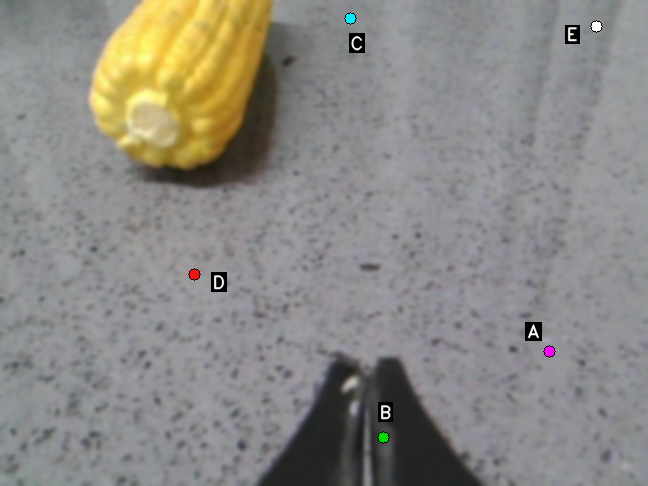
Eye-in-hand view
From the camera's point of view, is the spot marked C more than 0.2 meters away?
Yes
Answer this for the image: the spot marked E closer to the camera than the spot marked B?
No
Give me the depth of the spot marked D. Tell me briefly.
It's 0.206 meters away.
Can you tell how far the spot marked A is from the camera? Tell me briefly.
About 0.181 meters from the camera.
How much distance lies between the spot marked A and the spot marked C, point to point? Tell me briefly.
Somewhere around 0.253 meters.
